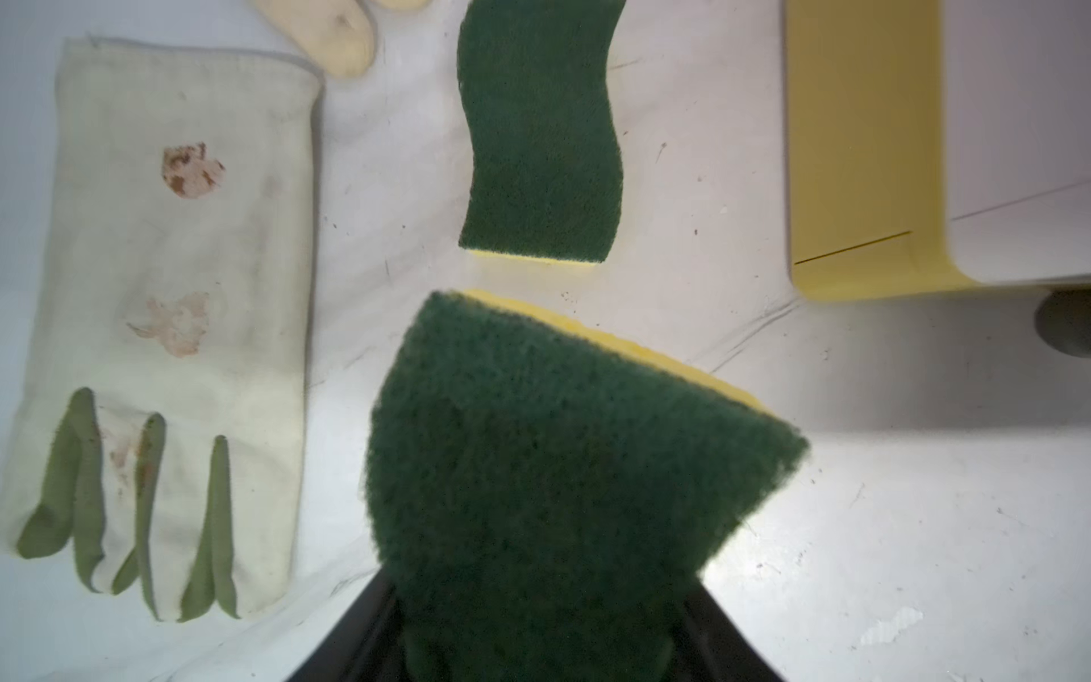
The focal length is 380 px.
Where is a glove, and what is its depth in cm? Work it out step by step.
Location: (166, 296)
Endpoints: (141, 601), (189, 48)
Size in pixels = sqrt((189 - 141)**2 + (601 - 48)**2) = 555 px
Actual size ~ 26.3 cm
Distance from the camera = focal length * actual size / size in pixels = 380 * 26.3 / 555 = 18.0 cm
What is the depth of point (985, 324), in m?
0.189
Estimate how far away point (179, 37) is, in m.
0.194
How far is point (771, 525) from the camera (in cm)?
19.2
